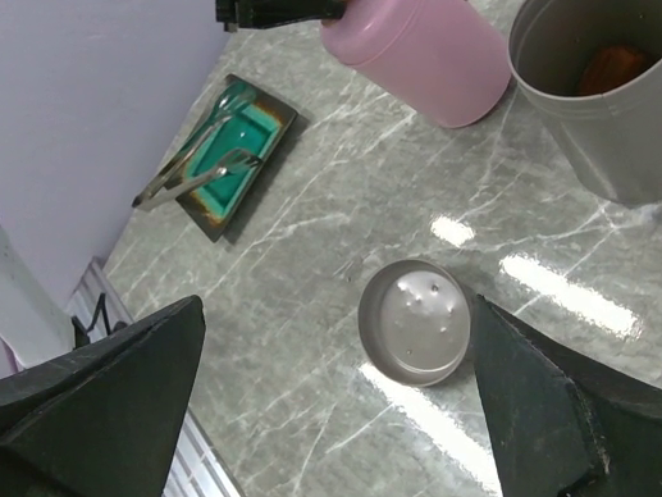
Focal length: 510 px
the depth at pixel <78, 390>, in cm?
8.4
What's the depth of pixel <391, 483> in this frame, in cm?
44.0
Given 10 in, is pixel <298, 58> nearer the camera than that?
No.
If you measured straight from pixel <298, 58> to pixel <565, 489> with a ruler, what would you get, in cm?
72.2
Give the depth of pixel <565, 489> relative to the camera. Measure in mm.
80
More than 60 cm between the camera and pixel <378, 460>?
No.
